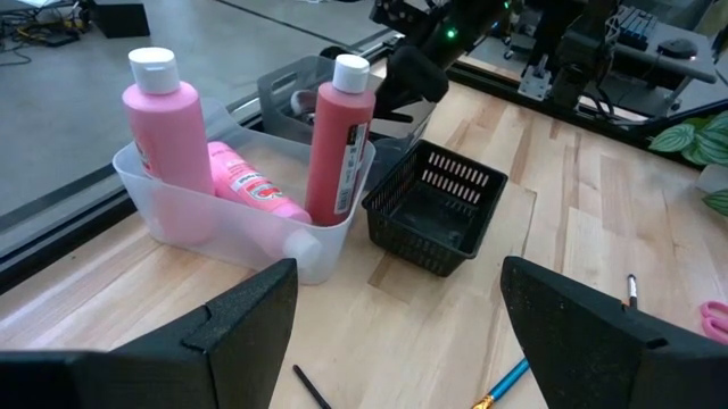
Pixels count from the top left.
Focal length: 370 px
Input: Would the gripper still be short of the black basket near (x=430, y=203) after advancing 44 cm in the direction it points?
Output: no
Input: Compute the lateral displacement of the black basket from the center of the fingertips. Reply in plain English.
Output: I need to move sideways to line up with the black basket, and the move is 6.3 cm right.
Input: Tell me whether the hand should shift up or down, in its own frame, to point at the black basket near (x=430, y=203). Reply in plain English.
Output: To aim directly at the black basket near (x=430, y=203), the end effector must shift, in its own frame, down.
